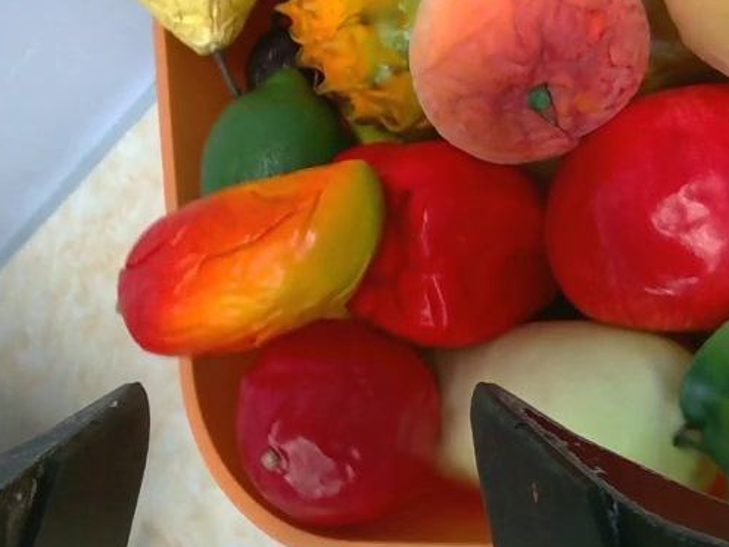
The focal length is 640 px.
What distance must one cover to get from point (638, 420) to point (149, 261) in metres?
0.161

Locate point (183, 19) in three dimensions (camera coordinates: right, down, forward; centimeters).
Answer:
(-7.2, -10.1, 25.4)

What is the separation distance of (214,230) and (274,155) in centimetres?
5.4

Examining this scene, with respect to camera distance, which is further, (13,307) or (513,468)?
(13,307)

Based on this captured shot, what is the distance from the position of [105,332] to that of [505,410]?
1.580ft

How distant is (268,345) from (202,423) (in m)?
0.054

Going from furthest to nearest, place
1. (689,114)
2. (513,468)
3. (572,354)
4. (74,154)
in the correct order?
(74,154) → (572,354) → (689,114) → (513,468)

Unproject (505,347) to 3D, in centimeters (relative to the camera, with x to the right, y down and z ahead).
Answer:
(4.9, 2.6, 22.4)

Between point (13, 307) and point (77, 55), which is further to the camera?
point (13, 307)

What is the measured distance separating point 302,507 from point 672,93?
16.9 centimetres

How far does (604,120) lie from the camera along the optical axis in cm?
18.6

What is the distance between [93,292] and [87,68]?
18.7cm

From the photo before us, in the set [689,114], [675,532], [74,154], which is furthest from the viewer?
[74,154]

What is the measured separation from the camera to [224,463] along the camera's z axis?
24.3 cm

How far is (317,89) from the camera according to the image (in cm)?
26.1

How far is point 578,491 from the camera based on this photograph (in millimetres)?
89

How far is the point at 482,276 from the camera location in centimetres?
20.9

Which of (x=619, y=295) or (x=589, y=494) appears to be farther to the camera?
(x=619, y=295)

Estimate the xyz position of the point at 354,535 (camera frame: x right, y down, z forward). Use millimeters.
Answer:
(-4, 91, 216)

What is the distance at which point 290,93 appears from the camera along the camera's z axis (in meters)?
0.254

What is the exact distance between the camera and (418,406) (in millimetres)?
219

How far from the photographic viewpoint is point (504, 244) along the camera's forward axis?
0.692 feet

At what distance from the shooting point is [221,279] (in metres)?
0.199
